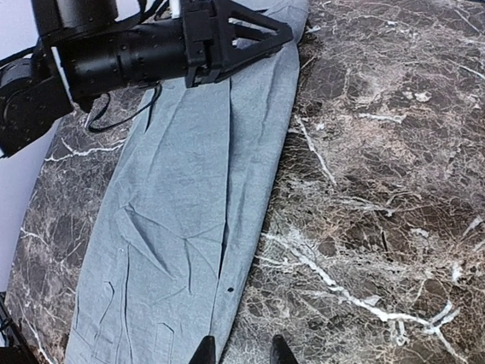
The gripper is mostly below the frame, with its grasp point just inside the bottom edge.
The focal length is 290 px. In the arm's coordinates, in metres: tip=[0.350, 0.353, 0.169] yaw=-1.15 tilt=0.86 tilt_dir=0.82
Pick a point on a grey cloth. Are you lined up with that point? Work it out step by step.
Grey cloth: pixel (172, 245)
Going straight down, the gripper lands at: (319, 315)
Gap right in the image ≈ -0.147 m
Gap up in the image ≈ 0.069 m
Image right, in the arm's axes = (cos(yaw), sin(yaw)) = (cos(-1.15), sin(-1.15)) = (0.408, -0.913)
Image up, in the arm's axes = (-sin(yaw), cos(yaw)) = (0.913, 0.408)
Move = gap right * image right + gap up * image up = -0.147 * (0.408, -0.913) + 0.069 * (0.913, 0.408) = (0.003, 0.162) m
Target = tip + move = (0.350, 0.353) + (0.003, 0.162) = (0.353, 0.515) m
Distance to move = sqrt(0.003^2 + 0.162^2) = 0.162 m
Lined up (within 0.02 m)? 0.162 >= 0.02, so no
